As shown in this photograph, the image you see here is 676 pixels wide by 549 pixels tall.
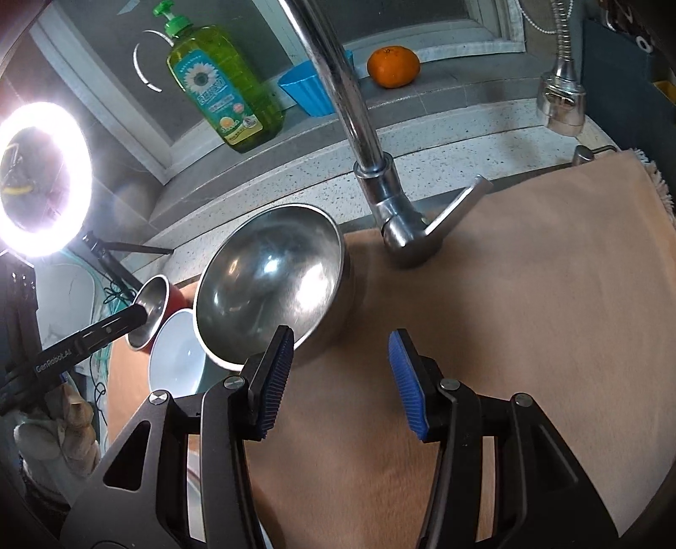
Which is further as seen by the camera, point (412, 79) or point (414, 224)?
point (412, 79)

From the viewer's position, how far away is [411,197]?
30.5 cm

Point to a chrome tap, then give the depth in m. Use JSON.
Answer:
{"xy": [380, 186], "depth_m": 0.209}

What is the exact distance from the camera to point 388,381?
0.186m

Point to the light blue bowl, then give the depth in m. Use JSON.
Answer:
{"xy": [173, 355], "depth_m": 0.235}

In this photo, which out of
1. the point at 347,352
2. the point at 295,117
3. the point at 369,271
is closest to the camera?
the point at 347,352

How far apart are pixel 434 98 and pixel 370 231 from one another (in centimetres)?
21.0

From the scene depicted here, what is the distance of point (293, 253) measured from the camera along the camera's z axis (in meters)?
0.228

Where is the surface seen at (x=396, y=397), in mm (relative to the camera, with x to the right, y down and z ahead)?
(44, 99, 178)

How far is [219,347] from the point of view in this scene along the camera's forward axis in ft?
0.604

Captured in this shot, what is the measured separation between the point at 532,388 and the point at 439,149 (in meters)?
0.317

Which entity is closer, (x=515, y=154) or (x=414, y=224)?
(x=414, y=224)

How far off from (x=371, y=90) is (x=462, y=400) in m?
0.382

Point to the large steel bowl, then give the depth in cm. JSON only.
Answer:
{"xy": [270, 287], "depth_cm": 23.1}

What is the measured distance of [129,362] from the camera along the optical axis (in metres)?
0.326

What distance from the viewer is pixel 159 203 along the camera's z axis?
1.418ft

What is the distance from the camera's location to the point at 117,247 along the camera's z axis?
1.137ft

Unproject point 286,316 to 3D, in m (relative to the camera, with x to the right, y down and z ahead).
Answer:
(-0.045, 0.042, 0.216)

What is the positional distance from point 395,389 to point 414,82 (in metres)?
0.372

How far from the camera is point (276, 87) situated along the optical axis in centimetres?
34.7

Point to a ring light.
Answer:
[42, 177]
